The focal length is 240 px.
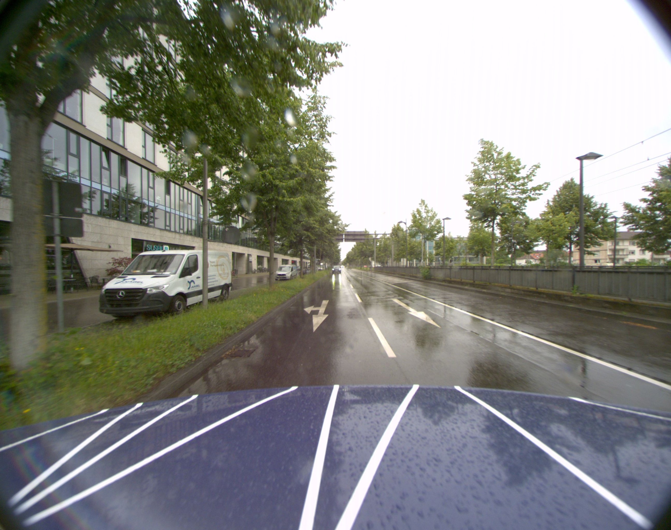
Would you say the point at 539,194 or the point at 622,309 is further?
the point at 539,194

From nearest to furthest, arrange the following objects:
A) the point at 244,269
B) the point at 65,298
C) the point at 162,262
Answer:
1. the point at 162,262
2. the point at 65,298
3. the point at 244,269

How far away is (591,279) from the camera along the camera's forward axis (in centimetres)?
710

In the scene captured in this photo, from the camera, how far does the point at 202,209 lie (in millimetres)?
7160

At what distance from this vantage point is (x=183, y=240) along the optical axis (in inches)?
986

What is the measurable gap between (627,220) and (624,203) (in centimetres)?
185

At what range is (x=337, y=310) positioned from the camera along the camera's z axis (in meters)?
8.60

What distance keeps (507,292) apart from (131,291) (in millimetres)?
13979

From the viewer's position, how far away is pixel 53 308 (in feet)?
31.4

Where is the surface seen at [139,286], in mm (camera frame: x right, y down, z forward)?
(-5811, 557, 6943)

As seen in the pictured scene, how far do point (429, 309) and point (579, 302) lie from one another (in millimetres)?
4390

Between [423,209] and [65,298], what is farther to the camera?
[423,209]

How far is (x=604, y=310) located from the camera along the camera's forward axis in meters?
6.63

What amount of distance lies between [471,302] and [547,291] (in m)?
5.46

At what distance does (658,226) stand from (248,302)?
123ft

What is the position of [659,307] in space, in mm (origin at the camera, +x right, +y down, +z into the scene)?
(7630, 929, 5563)

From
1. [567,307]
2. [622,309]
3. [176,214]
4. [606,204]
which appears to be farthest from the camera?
[606,204]

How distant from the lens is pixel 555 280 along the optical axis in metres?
8.30

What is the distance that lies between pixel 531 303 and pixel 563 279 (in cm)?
122

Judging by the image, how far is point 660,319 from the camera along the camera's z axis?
5.45 m

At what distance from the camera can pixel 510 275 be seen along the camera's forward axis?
10494 millimetres

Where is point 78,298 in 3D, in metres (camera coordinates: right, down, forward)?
(-13.07, 1.56, 11.91)

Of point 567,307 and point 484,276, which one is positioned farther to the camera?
point 484,276
